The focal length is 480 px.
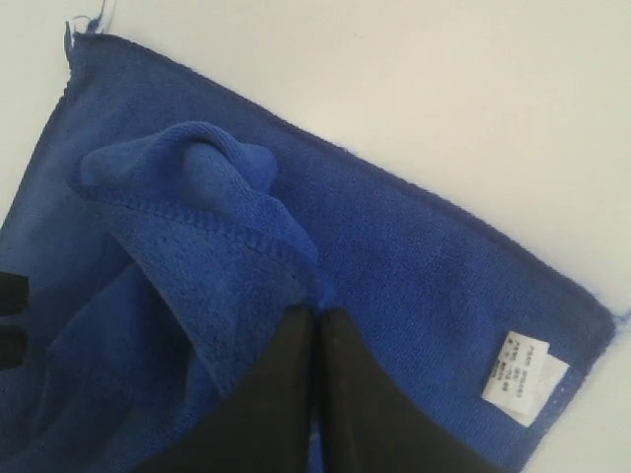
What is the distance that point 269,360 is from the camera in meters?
0.089

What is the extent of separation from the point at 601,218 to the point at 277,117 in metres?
0.134

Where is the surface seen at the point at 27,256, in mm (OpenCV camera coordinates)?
(-160, 23, 273)

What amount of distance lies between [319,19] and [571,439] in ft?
0.618

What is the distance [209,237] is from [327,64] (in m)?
0.106

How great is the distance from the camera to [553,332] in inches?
6.41

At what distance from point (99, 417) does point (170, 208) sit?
0.124 meters

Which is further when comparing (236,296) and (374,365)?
(236,296)

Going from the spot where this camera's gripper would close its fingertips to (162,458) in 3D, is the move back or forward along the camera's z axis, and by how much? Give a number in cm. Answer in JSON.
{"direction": "back", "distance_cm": 6.1}

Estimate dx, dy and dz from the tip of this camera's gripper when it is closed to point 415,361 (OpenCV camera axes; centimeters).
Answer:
(3.8, 2.2, 5.8)

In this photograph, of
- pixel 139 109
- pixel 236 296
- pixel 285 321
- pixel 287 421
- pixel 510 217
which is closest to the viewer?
pixel 287 421

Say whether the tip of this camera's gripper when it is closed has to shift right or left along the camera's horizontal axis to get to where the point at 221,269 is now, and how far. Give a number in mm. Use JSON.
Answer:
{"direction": "left", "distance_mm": 27}

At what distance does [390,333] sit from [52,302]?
0.180m

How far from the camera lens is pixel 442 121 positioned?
0.188m

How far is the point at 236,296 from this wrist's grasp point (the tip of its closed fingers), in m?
0.031

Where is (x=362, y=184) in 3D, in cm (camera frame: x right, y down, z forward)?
(2.0, -1.2, 19.9)

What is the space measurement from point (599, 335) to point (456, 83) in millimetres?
101

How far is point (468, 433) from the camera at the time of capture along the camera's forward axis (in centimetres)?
17.0

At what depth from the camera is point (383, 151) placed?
19.7 centimetres

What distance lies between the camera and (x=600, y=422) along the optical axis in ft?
0.506

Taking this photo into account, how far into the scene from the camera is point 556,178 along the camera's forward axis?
16.9 cm

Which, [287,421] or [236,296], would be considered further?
[236,296]

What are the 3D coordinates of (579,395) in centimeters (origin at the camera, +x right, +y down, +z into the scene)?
(8.5, 5.8, 15.8)

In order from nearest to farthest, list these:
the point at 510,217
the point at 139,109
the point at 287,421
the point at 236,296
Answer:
the point at 287,421, the point at 236,296, the point at 510,217, the point at 139,109

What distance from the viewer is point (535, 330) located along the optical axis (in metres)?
0.165

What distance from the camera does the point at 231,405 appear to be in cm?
7.5

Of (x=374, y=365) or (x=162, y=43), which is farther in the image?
(x=162, y=43)
